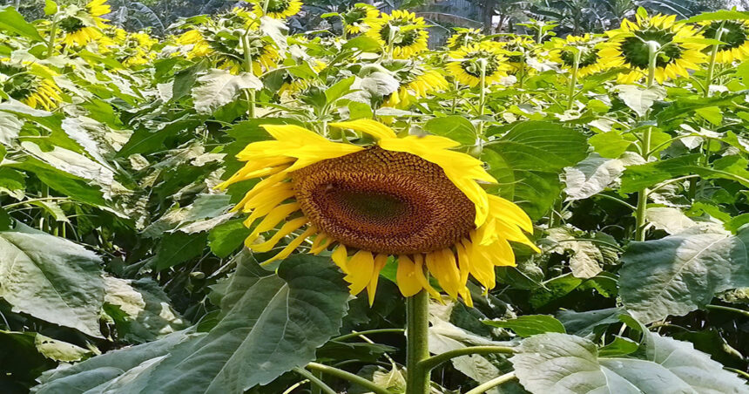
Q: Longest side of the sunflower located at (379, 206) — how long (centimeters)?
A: 31.5 cm.
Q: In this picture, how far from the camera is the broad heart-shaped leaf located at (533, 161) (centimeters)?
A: 108.1 cm.
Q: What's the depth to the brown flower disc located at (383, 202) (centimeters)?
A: 110.2 cm.
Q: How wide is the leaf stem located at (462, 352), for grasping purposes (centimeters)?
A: 0.7 cm.
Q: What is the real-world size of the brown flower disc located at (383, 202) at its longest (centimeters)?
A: 18.9 cm.
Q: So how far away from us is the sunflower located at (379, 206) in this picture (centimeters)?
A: 110.7 cm.
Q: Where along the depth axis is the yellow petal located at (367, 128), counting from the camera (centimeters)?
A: 99.7 cm.
